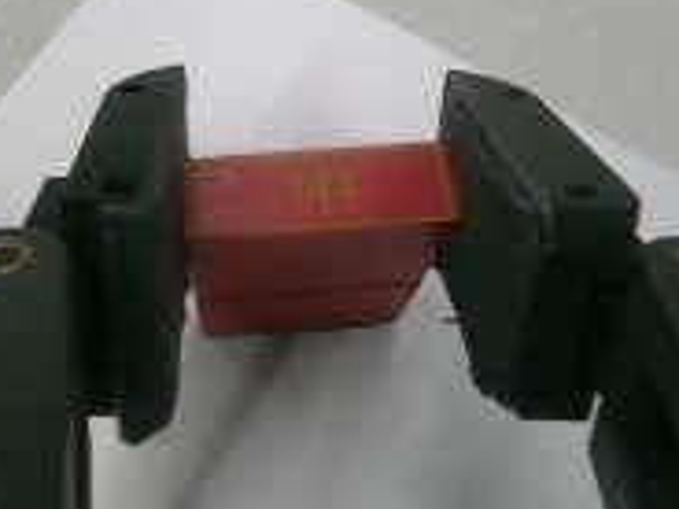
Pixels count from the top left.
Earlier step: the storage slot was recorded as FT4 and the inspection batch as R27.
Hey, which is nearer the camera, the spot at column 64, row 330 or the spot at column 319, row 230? The spot at column 64, row 330
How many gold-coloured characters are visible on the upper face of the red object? One character
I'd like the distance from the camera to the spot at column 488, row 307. 9.2 cm
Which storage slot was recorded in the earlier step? FT4
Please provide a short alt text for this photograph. A red block-like object with gold markings is held between two dark gripper jaws above a white surface.
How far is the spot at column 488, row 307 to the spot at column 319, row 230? 2.1 cm
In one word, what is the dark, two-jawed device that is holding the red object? Gripper
